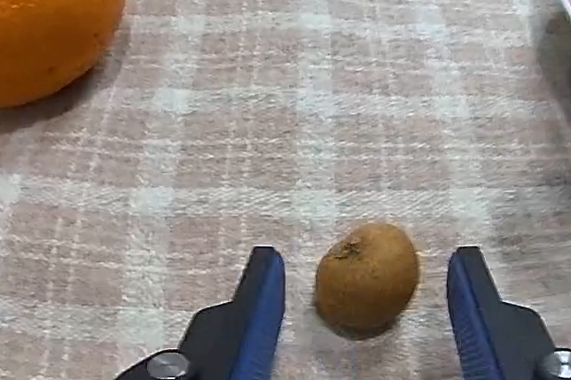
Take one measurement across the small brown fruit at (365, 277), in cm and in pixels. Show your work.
Real size ≈ 2.4 cm
Endpoints: (330, 248), (404, 310)
Size in the image = √((404 − 330)² + (310 − 248)²) = 97 px
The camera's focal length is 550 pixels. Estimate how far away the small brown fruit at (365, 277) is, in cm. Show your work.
Depth = focal length × real size / size in the image = 550 × 2.4 / 97 = 13.6 cm
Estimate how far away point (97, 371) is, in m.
0.115
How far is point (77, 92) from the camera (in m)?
0.168
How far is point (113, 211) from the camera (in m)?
0.145
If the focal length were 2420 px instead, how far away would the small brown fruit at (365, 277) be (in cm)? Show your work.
Depth = focal length × real size / size in the image = 2420 × 2.4 / 97 = 59.9 cm
